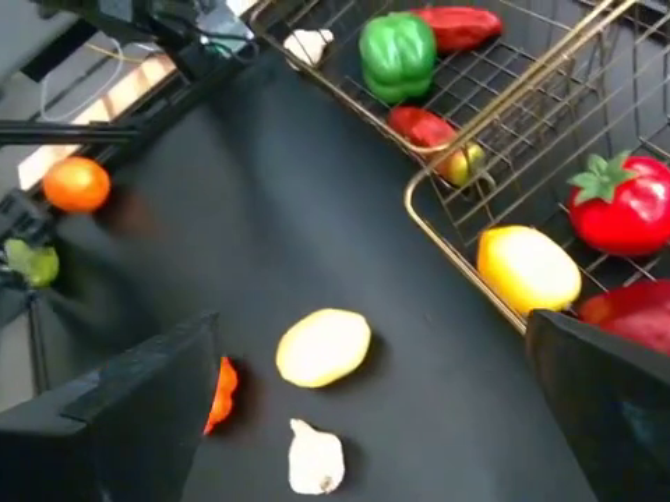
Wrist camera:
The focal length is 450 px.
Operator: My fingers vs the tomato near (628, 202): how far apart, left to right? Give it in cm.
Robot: 17.7 to the right
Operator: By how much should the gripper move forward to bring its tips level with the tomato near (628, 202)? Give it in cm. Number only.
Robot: 19.2
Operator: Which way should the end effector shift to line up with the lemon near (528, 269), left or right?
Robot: right
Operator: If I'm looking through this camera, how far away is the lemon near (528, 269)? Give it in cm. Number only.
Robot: 30.6
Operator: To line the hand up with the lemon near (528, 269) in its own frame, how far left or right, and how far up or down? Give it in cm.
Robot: 11.5 to the right and 6.3 down
